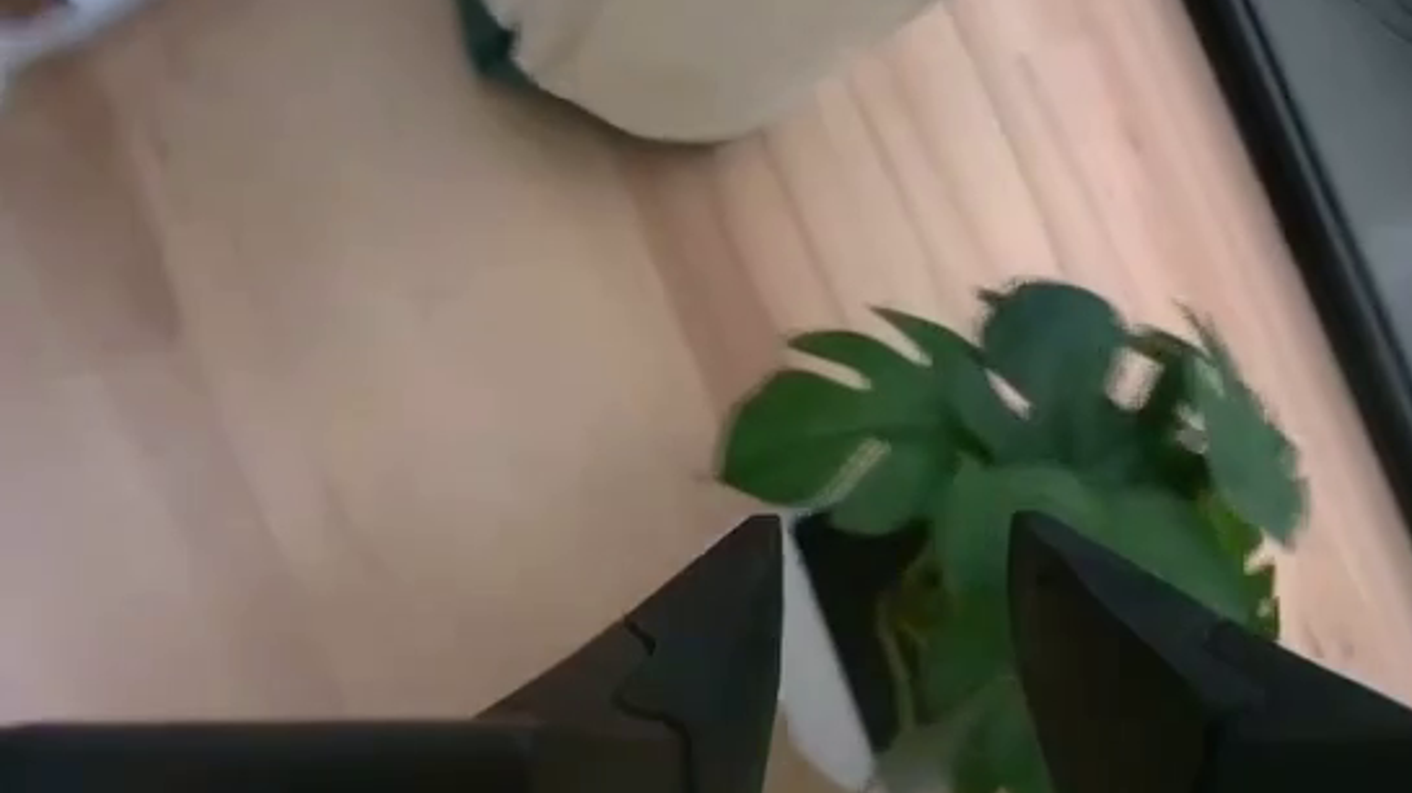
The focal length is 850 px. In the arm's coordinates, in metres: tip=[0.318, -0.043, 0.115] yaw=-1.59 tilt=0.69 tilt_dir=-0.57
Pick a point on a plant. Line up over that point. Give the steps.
Plant: pixel (1040, 452)
Spot straight below the gripper: (667, 567)
Gap right in the image ≈ 0.035 m
Gap up in the image ≈ 0.017 m
Image right, in the arm's axes = (cos(yaw), sin(yaw)) = (cos(-1.59), sin(-1.59)) = (-0.019, -1.000)
Image up, in the arm's axes = (-sin(yaw), cos(yaw)) = (1.000, -0.019)
Move = gap right × image right + gap up × image up = 0.035 × (-0.019, -1.000) + 0.017 × (1.000, -0.019) = (0.016, -0.035) m
Goal = tip + move = (0.318, -0.043) + (0.016, -0.035) = (0.334, -0.078) m
Length of the move = √(0.016² + (-0.035)²) = 0.038 m
Lined up before moving (within 0.02 m)? 0.038 ≥ 0.02, so no
